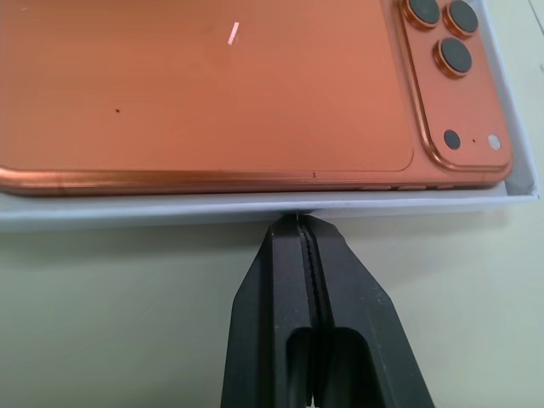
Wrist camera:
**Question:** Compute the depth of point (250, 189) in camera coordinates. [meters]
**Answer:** 0.085 metres

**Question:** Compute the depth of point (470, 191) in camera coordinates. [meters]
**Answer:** 0.117 metres

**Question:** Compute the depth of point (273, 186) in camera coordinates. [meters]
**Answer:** 0.086 metres

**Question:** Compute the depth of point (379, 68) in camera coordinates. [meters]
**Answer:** 0.112 metres

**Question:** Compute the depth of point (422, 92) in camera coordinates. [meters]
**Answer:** 0.113 metres

